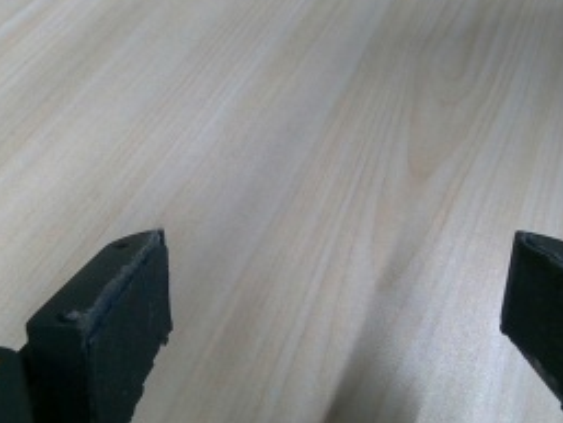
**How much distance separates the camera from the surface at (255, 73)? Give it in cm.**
Approx. 17.9 centimetres

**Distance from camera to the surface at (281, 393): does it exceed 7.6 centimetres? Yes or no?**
Yes

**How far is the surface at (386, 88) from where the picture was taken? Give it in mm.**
Approx. 181 millimetres

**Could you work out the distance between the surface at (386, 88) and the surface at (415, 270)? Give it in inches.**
Approx. 2.9 inches

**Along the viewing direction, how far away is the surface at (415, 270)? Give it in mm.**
Approx. 143 millimetres

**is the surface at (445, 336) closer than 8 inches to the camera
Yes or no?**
Yes

